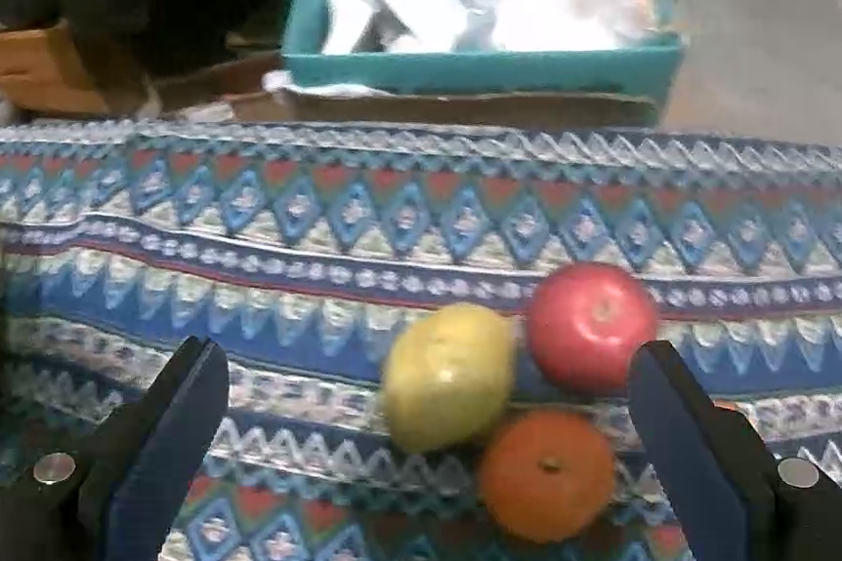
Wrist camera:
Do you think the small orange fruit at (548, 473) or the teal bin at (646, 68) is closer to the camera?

the small orange fruit

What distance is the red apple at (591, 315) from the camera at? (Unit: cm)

~28.1 cm

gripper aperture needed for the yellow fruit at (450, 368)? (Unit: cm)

~6.5 cm

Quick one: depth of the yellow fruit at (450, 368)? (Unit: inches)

~10.5 in

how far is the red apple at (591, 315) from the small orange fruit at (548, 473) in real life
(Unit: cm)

~8.0 cm

